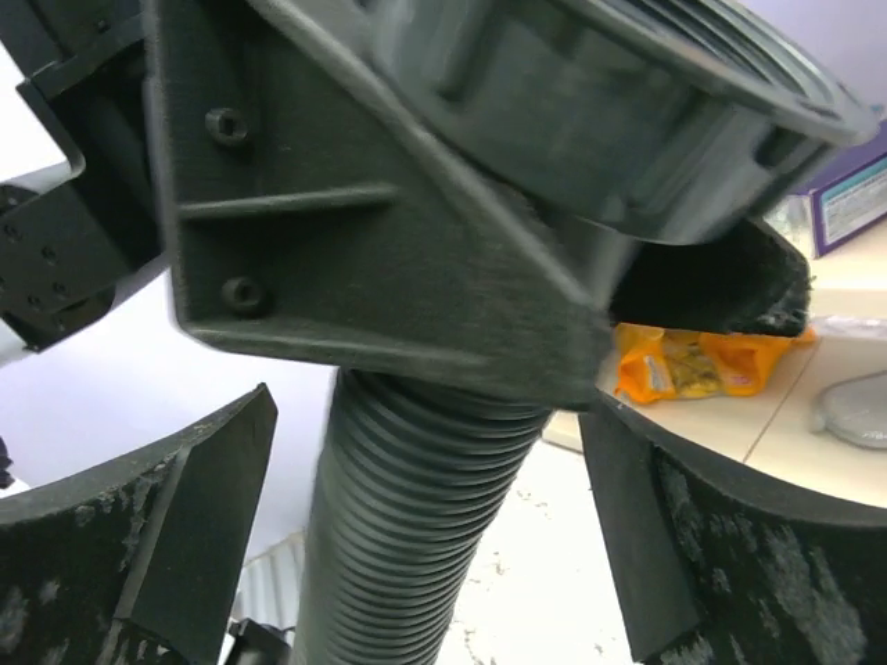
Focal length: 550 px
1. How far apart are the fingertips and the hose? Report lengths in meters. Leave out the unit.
0.045
